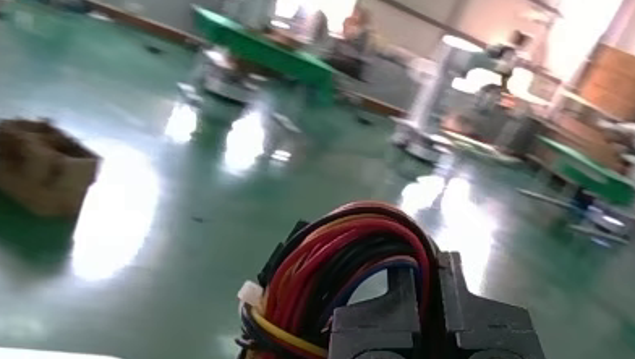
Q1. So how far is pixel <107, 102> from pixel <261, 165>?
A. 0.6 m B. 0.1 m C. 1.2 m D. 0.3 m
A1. C. 1.2 m

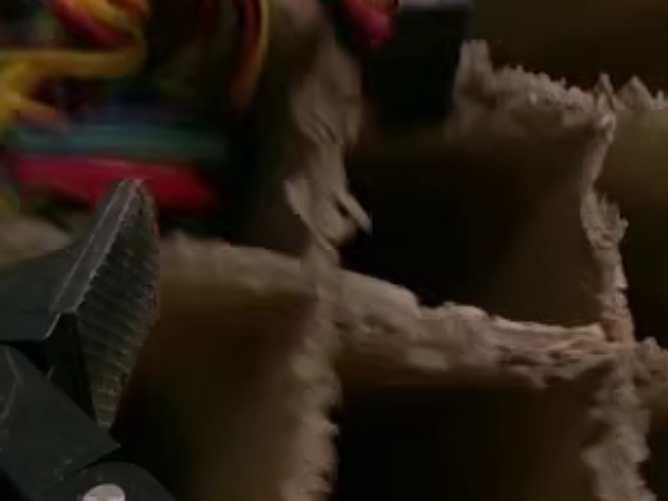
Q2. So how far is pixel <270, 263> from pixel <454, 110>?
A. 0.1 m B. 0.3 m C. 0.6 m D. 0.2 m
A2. A. 0.1 m

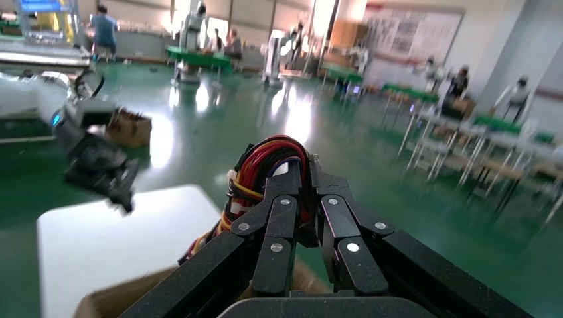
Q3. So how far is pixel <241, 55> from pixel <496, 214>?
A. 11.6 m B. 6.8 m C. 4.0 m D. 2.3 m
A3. B. 6.8 m

